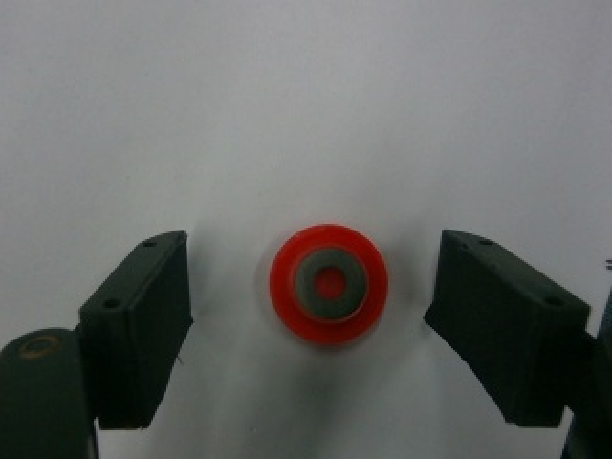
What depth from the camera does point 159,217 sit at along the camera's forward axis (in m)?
0.104

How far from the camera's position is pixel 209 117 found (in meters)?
0.107

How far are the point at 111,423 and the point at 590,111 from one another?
0.444 ft

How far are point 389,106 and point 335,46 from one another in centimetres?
2.2

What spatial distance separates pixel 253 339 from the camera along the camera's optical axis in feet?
0.343

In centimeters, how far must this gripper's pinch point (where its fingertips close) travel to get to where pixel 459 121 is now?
5.2

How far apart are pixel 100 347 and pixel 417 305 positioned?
76 mm

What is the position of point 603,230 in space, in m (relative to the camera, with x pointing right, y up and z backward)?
(0.079, 0.000, -0.115)

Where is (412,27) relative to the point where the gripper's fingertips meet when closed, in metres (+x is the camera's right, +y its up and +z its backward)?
(0.025, 0.061, -0.001)

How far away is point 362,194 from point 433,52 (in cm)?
4.4

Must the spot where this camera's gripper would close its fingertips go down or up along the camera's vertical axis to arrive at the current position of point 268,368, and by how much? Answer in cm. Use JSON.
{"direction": "down", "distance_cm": 2.9}

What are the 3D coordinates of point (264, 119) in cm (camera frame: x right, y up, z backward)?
(-1.1, 2.9, -10.8)

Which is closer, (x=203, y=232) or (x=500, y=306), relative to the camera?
(x=500, y=306)

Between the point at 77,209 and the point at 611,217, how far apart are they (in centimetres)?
14.0

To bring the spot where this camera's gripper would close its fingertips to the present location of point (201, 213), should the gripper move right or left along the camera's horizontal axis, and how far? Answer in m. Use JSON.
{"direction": "left", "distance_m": 0.030}

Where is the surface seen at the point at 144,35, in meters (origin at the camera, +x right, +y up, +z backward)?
(-0.043, 0.052, -0.107)

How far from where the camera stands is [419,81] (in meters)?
0.113

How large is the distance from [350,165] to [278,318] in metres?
0.044

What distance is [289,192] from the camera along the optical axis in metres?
0.108

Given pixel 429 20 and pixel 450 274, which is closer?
pixel 450 274

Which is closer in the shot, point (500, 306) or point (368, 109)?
point (500, 306)

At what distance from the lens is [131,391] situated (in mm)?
62

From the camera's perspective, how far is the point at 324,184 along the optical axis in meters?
0.109

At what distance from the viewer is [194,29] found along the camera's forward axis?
0.108 m

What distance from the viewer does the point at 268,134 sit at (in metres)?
0.108
